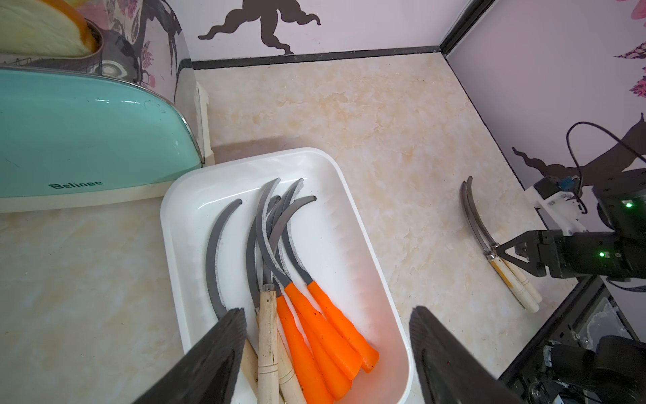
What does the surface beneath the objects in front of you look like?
A beige, marbled countertop
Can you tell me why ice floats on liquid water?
Ice is less dense than liquid water because water expands as it freezes.
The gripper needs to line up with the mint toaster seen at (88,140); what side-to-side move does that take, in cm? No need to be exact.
left by 22
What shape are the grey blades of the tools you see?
Curved, like sickles
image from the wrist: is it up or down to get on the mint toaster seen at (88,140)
up
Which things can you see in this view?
Curved-blade tools, a white tray, a mint Beliner appliance, a robot gripper
